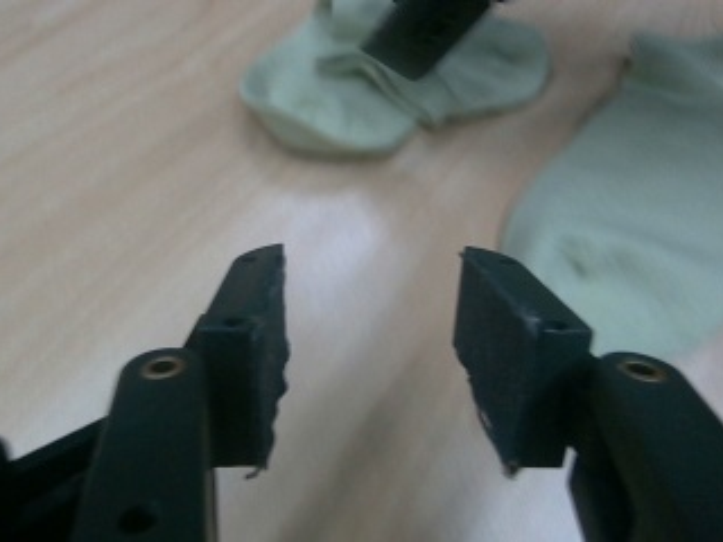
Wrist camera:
**Question:** I need to know: is the spot at (633, 312) over 20 centimetres from the camera? Answer yes or no.
**Answer:** no

**Question:** Is the camera closer to the spot at (660, 412) than to the spot at (419, 267)? Answer yes or no.
**Answer:** yes

**Question:** How far apart, point to point, are the spot at (419, 267) and the spot at (633, 312)? (in cm) Just the number.
**Answer:** 6.9

**Question:** How far is the spot at (184, 321) from where the picture was taken? (in cm) Just the number.
**Answer:** 15.8

**Question:** Order the spot at (525, 274) and the spot at (518, 190) by distance to the camera: which is closest?
**Answer:** spot at (525, 274)

**Question:** From where this photo was taken, how far away is the spot at (579, 177)? (in cm) Just the number.
**Answer:** 19.3

